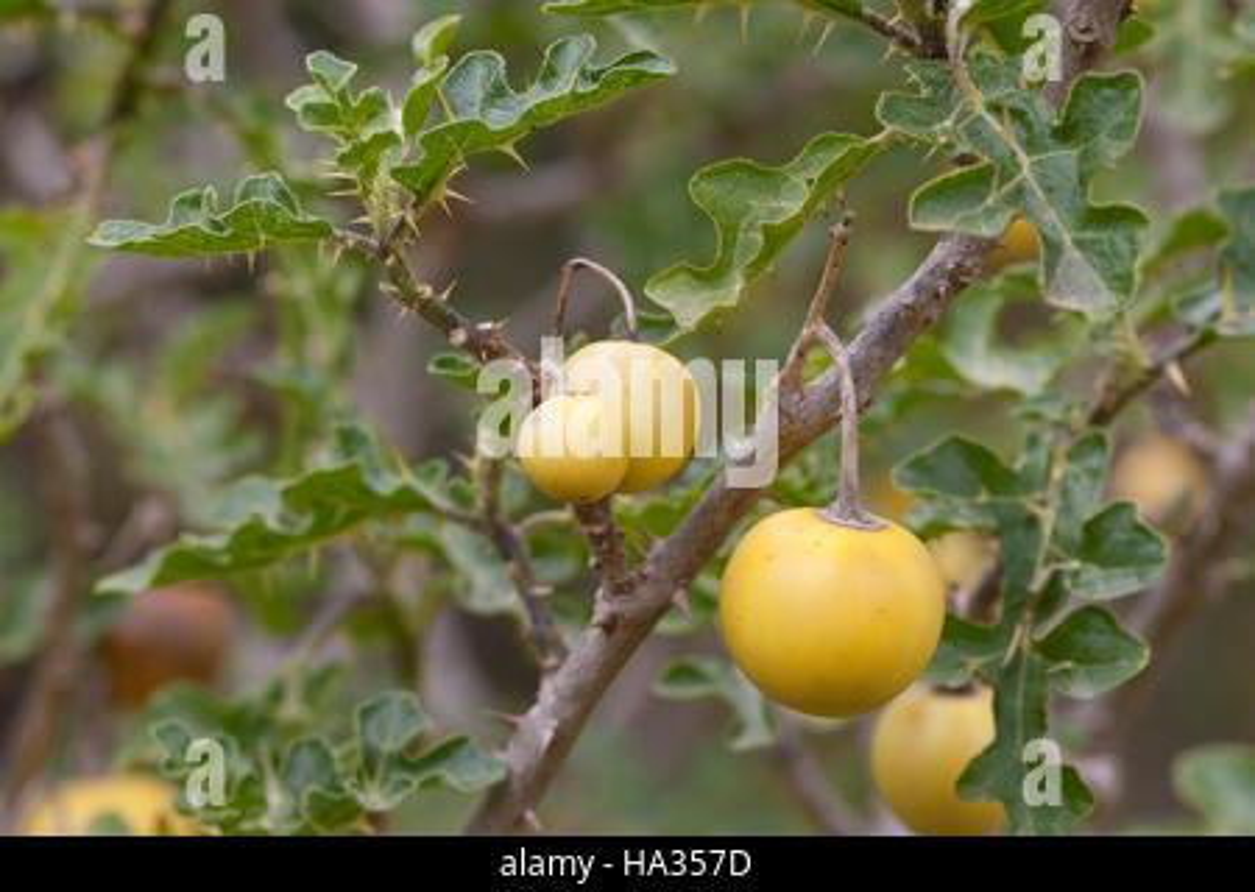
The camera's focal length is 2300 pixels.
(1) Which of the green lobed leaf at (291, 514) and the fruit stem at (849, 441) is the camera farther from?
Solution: the green lobed leaf
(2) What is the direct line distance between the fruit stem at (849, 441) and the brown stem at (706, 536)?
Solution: 2.5 centimeters
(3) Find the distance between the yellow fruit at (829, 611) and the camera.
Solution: Maybe 26.0 centimeters.
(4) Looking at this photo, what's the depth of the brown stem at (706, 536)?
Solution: 28.2 centimeters.
